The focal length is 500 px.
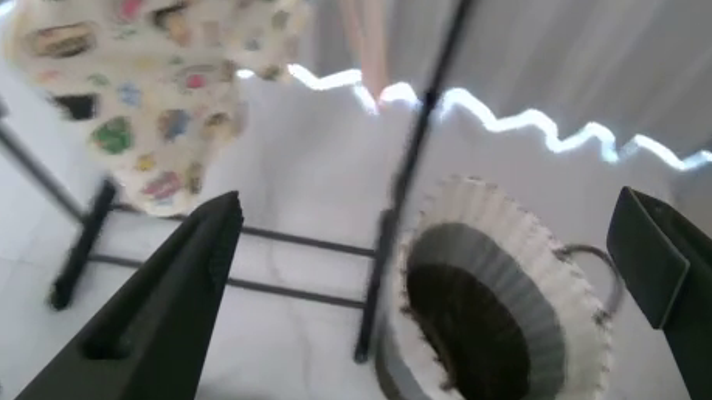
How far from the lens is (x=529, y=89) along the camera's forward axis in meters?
1.357

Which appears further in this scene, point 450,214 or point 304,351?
point 304,351

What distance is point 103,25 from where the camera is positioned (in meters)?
0.474

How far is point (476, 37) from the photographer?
1244mm

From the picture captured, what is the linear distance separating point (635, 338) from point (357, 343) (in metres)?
0.719

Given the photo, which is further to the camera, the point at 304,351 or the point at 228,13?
the point at 304,351

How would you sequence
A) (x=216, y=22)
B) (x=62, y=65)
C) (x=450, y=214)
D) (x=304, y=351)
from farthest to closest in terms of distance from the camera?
(x=304, y=351) → (x=450, y=214) → (x=216, y=22) → (x=62, y=65)

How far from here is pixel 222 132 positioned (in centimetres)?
73.4

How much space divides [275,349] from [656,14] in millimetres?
1143

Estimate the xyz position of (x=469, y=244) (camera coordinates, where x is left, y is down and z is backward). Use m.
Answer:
(-0.240, 0.093, -1.057)

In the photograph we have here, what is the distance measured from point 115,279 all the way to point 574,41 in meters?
1.228

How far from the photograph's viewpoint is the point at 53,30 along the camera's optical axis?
437mm

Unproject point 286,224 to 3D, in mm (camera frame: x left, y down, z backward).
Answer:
(177, 62, -1310)

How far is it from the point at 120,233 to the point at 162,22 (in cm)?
86.3

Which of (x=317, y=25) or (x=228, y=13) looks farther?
(x=317, y=25)

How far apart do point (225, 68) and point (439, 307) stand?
0.720 metres

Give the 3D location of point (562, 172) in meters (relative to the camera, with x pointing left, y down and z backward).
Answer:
(-0.606, -0.080, -1.453)

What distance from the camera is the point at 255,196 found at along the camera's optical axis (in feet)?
4.398

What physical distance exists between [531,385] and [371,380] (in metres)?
0.358

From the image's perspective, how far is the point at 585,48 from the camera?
3.957 feet

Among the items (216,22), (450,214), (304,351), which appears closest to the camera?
(216,22)

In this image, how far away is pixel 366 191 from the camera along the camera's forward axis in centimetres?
137.0

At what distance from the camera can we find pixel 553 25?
1169mm
